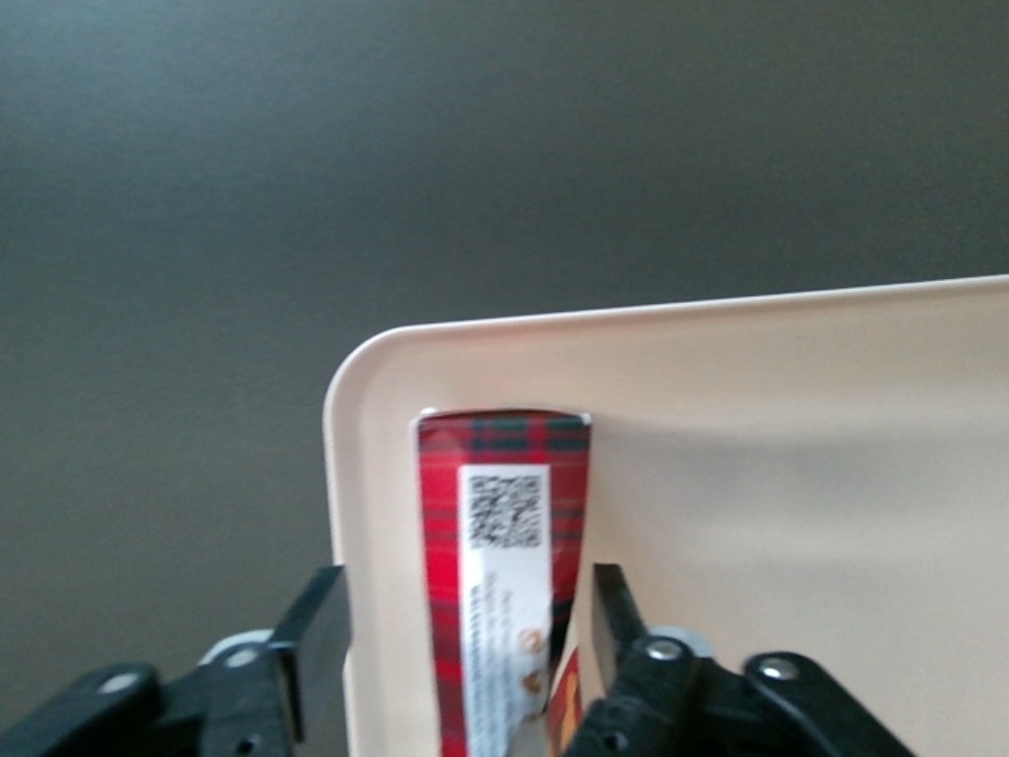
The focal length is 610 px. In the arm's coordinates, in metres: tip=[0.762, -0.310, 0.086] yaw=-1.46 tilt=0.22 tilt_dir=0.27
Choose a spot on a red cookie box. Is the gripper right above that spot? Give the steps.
Red cookie box: at (500, 582)
Spot straight below the gripper: (463, 582)
Error right in the image ~ 0.012 m
Error up in the image ~ 0.008 m
Image right, in the arm's axes = (cos(yaw), sin(yaw)) = (cos(-1.46), sin(-1.46)) = (0.111, -0.994)
Image up, in the arm's axes = (-sin(yaw), cos(yaw)) = (0.994, 0.111)
Move = error right * image right + error up * image up = 0.012 * (0.111, -0.994) + 0.008 * (0.994, 0.111) = (0.009, -0.011) m
Goal = tip + move = (0.762, -0.310) + (0.009, -0.011) = (0.771, -0.321) m
Length of the move = sqrt(0.009**2 + (-0.011)**2) = 0.014 m
Lined up (within 0.02 m)? 0.014 < 0.02, so yes
